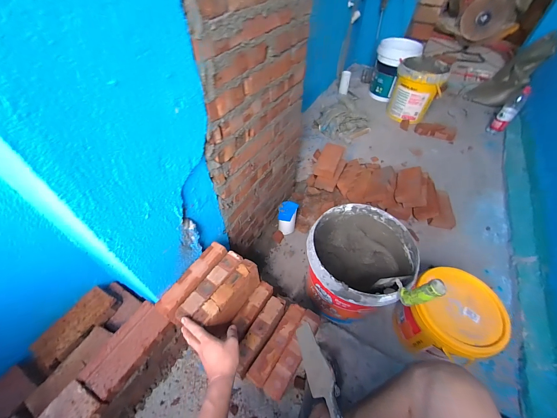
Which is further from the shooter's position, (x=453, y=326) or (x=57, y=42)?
(x=453, y=326)

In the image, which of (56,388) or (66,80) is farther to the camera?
(56,388)

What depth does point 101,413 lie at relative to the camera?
0.579 metres

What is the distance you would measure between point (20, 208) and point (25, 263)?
163 mm

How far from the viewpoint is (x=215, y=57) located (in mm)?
461

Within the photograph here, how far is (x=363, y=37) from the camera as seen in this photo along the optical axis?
208.5 cm

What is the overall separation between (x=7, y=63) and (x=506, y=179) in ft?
6.326

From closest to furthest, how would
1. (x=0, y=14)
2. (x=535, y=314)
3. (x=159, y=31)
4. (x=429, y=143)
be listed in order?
(x=0, y=14)
(x=159, y=31)
(x=535, y=314)
(x=429, y=143)

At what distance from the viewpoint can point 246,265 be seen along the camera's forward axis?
2.176 feet

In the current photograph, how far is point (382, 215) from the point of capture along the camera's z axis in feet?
2.578

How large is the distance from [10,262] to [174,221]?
1.436ft

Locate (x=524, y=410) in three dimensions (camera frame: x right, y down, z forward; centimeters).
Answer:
(73.4, 60.1, 72.3)

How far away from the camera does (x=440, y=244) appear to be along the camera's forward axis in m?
1.145

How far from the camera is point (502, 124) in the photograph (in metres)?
1.550

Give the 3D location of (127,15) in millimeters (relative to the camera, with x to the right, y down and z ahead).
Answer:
(-193, -247, 309)

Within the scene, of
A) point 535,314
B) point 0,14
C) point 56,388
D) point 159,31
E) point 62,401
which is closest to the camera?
point 0,14

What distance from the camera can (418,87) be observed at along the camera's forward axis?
1529 mm

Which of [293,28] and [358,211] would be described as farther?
[358,211]

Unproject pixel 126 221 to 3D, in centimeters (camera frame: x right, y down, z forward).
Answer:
(-26.8, 2.1, 42.6)

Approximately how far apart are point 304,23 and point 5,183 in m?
0.828

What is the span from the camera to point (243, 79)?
0.562 meters

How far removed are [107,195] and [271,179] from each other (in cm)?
61.1

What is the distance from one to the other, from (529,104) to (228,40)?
2.180 meters
